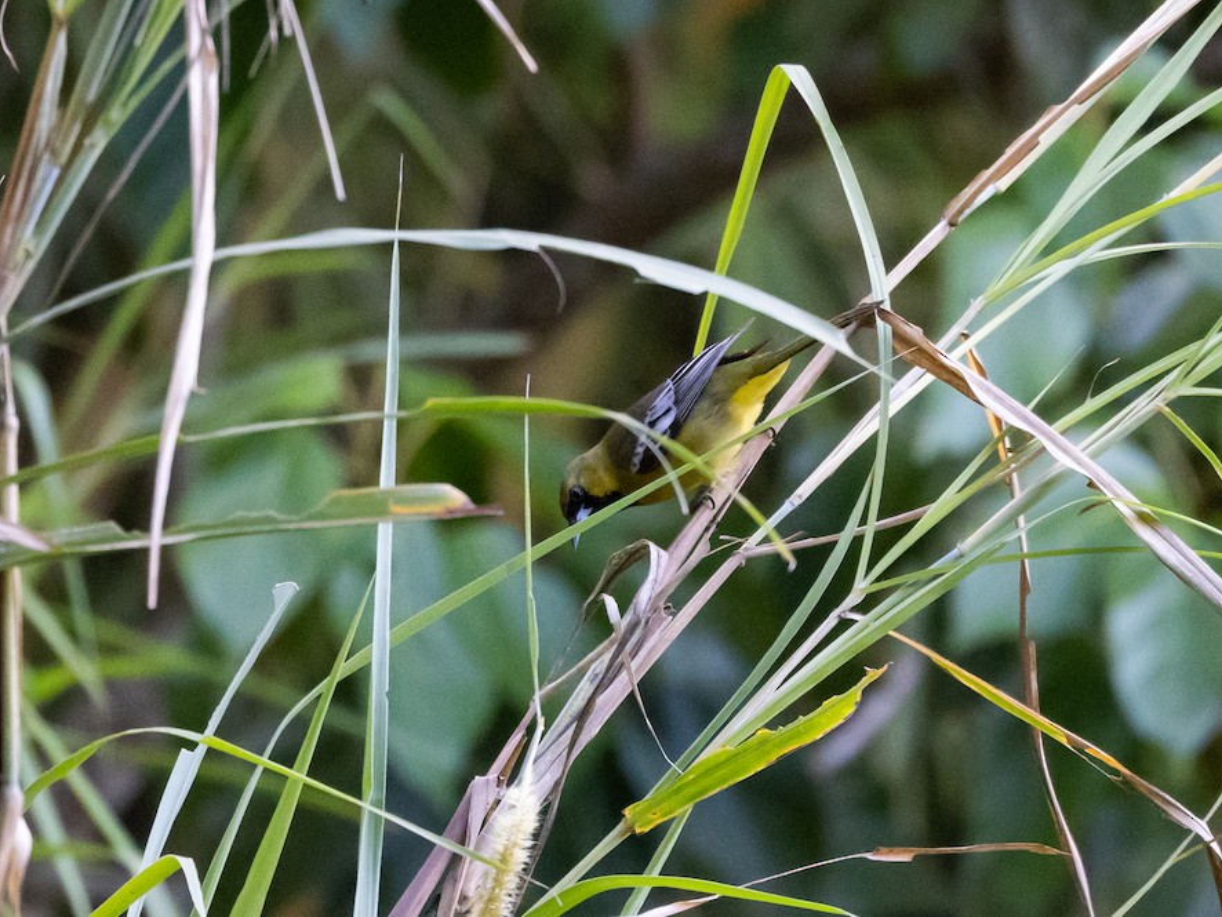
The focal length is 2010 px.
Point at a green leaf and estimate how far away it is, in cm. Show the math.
Position in the image: (745, 759)
Endpoints: (629, 825), (884, 669)
Apparent span = sqrt((884 - 629)**2 + (825 - 669)**2) = 299 px
Physical span ~ 12.7 cm
Depth = focal length * physical span / apparent span = 2010 * 12.7 / 299 = 85.4 cm
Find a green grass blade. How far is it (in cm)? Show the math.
Position in the image: (291, 792)
Endpoints: (244, 914), (364, 596)
Apparent span = sqrt((364 - 244)**2 + (914 - 596)**2) = 340 px
Physical span ~ 14.7 cm
Depth = focal length * physical span / apparent span = 2010 * 14.7 / 340 = 86.9 cm
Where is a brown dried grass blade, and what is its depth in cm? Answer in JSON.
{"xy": [1105, 760], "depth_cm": 91.5}
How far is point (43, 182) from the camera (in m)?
0.805
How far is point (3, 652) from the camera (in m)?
0.772
